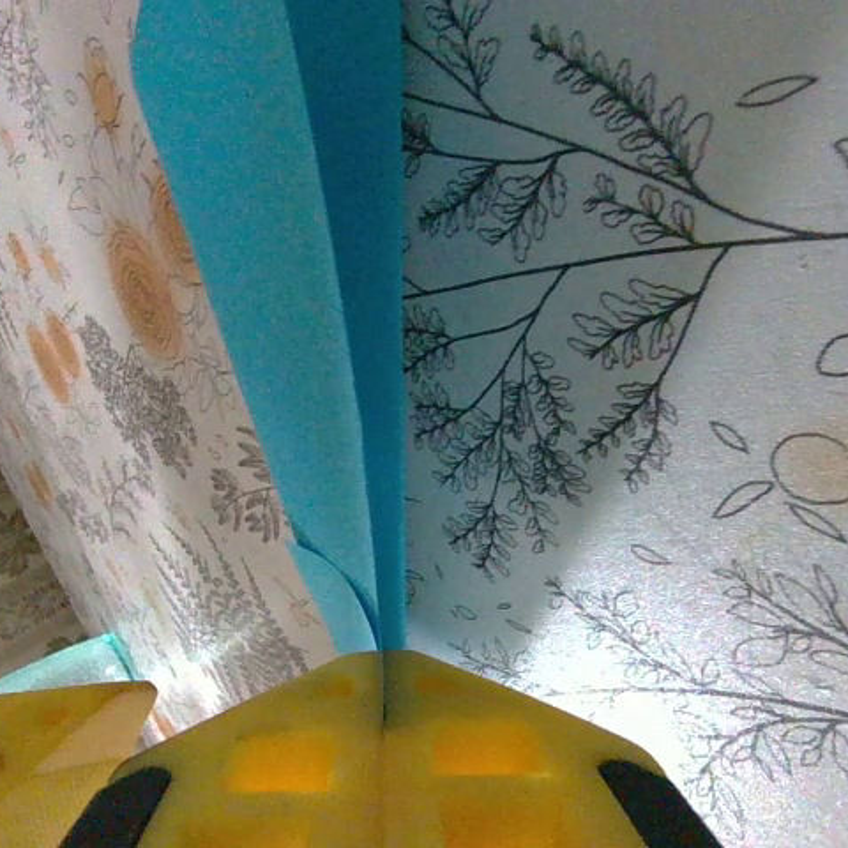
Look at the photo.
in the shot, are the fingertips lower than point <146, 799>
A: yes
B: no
B
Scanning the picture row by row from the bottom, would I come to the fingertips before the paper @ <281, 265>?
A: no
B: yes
B
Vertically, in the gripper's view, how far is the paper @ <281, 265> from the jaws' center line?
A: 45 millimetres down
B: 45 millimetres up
B
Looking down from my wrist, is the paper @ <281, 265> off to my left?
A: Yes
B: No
A
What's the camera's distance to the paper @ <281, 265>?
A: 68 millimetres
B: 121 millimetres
B
